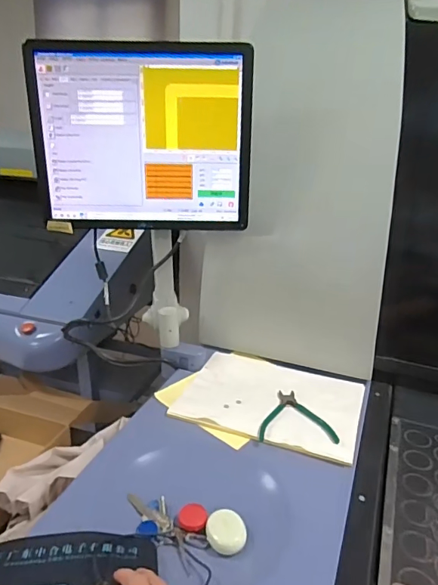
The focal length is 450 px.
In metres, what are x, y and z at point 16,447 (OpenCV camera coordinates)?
(-0.497, 0.382, 1.113)

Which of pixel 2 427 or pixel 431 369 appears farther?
pixel 2 427

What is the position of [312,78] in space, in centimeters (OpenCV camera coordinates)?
(18.2, -41.8, 88.3)

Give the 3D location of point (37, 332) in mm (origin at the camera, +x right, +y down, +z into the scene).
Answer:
(-560, 122, 1396)

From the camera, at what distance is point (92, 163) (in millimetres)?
788

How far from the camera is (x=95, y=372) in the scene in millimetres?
1737

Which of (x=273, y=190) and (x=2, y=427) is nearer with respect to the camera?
(x=273, y=190)

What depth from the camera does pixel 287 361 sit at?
966 millimetres

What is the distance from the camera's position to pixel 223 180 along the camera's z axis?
2.619ft

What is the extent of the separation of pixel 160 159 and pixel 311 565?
0.643 m

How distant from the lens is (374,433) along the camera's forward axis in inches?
29.53

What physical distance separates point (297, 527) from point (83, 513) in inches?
11.04

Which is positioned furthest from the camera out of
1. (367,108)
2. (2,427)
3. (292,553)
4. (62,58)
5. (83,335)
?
(83,335)

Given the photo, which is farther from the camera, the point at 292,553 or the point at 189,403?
the point at 189,403

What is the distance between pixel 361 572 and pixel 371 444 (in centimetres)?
23.0

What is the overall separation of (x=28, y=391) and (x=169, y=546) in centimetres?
95.3

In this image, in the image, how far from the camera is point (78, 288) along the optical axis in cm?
149.3

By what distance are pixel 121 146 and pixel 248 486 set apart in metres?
0.584

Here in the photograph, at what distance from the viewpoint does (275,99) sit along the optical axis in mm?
879

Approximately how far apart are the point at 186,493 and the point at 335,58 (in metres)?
0.838

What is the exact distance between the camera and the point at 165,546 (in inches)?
22.44

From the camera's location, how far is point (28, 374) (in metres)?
1.408

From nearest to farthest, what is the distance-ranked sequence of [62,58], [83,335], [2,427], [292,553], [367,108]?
[292,553] < [62,58] < [367,108] < [2,427] < [83,335]
